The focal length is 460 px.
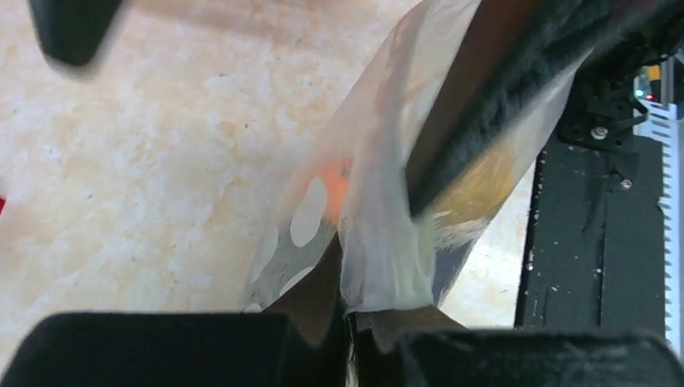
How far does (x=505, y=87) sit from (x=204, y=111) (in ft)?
1.262

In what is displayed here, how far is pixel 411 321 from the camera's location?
3.11 inches

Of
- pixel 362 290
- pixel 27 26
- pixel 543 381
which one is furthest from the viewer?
pixel 27 26

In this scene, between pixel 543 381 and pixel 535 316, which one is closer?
pixel 543 381

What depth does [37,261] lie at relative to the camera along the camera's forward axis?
14.21 inches

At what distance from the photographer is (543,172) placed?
41.3cm

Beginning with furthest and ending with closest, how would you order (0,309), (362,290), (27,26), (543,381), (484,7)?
(27,26)
(0,309)
(362,290)
(484,7)
(543,381)

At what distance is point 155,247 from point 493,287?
0.898ft

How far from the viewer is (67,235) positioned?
1.213ft

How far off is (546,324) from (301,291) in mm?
331

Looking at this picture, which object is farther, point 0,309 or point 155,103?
point 155,103

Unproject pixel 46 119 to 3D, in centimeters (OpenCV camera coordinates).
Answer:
(-25.9, -6.5, 40.4)

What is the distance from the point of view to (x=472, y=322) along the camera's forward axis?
1.193 feet

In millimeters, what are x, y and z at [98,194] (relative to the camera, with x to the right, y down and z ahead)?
(-201, 0, 383)

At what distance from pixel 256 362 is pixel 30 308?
0.395 metres

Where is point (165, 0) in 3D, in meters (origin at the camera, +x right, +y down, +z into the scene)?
(-0.178, -0.195, 0.460)

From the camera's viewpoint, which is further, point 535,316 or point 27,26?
point 27,26

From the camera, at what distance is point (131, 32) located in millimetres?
443

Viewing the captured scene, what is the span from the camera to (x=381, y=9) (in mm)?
472

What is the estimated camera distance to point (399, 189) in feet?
0.302

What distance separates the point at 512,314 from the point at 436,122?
1.083ft

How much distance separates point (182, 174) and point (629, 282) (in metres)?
0.386

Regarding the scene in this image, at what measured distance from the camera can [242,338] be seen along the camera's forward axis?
0.110ft
